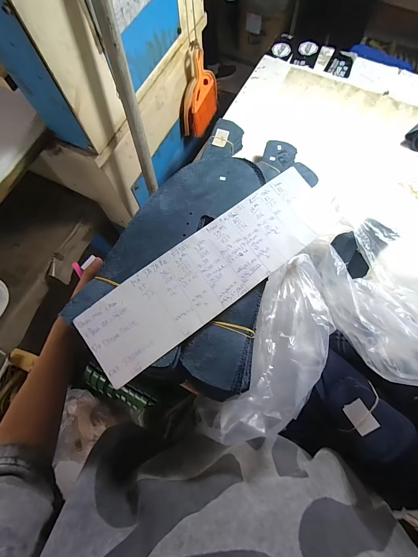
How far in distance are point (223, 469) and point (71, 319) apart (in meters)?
0.23

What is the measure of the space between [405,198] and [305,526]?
666mm

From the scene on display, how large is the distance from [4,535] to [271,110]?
2.975 feet

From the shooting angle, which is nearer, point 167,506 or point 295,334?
point 167,506

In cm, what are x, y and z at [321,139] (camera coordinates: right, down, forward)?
(29.7, -36.6, 71.5)

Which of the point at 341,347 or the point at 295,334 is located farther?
the point at 341,347

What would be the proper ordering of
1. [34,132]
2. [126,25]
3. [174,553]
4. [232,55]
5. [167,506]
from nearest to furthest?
[174,553] < [167,506] < [126,25] < [34,132] < [232,55]

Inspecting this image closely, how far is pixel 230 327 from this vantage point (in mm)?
298

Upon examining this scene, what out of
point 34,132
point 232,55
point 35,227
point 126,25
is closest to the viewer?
point 126,25

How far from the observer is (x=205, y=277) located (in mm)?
308

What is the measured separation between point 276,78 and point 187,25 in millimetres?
280

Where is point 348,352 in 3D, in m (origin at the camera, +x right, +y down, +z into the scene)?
(0.220, 0.117, 0.429)

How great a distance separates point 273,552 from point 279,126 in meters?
0.81

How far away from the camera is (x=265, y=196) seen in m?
0.34

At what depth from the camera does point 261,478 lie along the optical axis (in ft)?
0.96

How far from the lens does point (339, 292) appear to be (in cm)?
40.7

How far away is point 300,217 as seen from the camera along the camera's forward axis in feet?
1.06

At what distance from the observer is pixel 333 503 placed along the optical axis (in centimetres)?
27.9

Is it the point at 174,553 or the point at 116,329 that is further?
the point at 116,329

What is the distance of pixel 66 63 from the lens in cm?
40.2

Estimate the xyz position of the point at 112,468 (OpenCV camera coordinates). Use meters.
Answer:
(-0.113, 0.224, 0.320)

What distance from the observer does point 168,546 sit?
203 mm

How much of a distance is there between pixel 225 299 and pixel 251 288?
32mm
